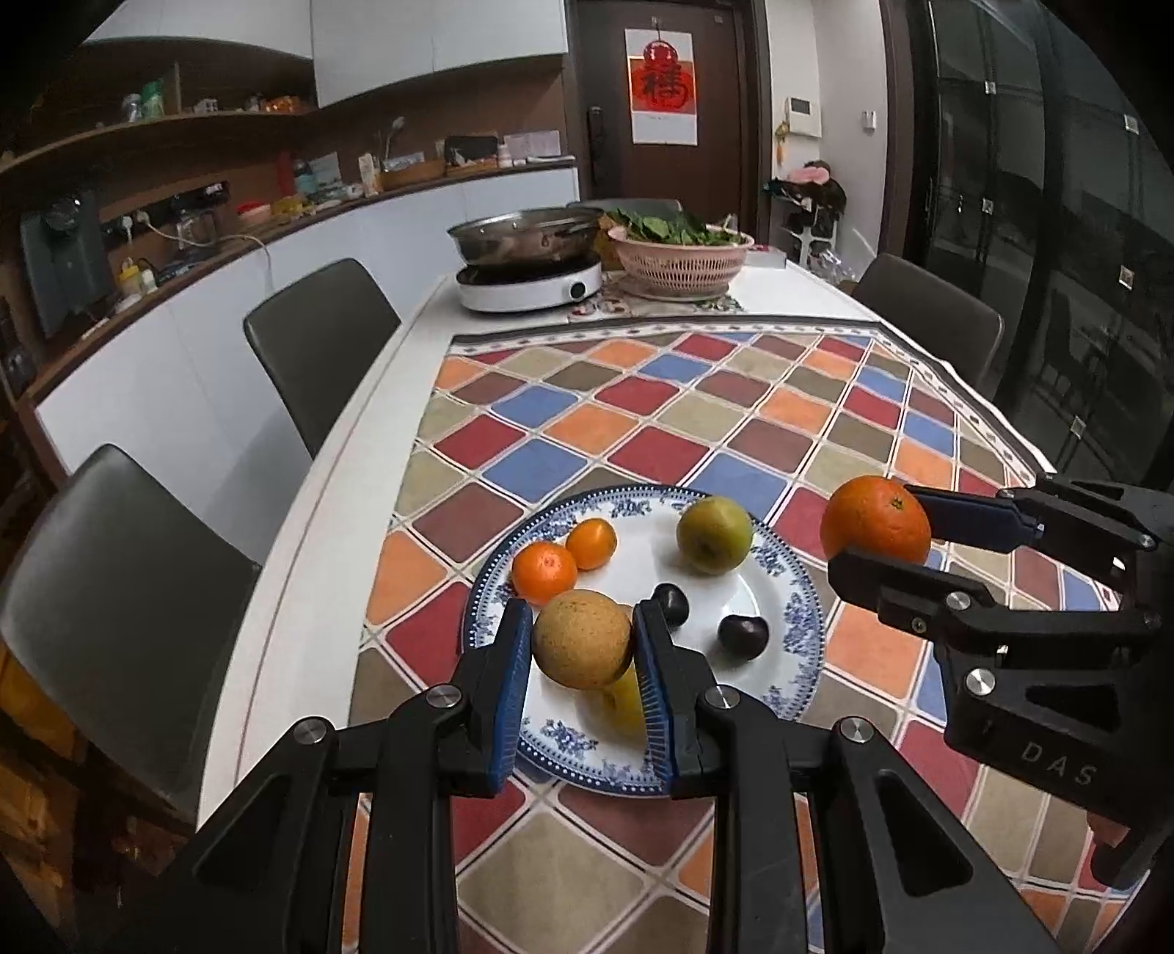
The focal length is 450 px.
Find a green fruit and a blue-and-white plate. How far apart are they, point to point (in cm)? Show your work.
Green fruit: pixel (714, 534), depth ~ 26.1 cm
Blue-and-white plate: pixel (797, 624), depth ~ 24.1 cm
Offset across the image ~ 7.4 cm
Depth offset = 26.1 - 24.1 = 2.0 cm
Total distance = sqrt(offset across the image**2 + depth offset**2) = sqrt(7.4**2 + 2.0**2) = 7.7 cm
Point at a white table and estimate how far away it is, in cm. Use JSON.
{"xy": [331, 529], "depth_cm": 34.5}
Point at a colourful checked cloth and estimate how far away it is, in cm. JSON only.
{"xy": [661, 412], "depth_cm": 43.4}
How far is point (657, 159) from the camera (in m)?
1.736
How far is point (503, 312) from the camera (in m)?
0.691
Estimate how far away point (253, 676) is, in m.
0.239
